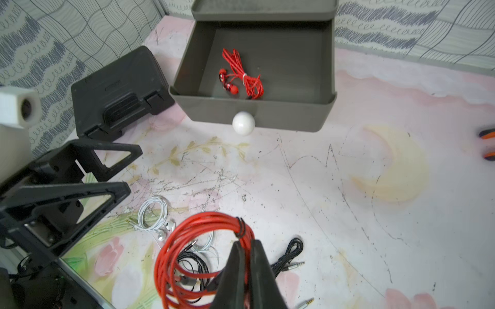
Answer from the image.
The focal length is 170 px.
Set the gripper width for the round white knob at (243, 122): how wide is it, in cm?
2.7 cm
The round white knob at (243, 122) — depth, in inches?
8.3 in
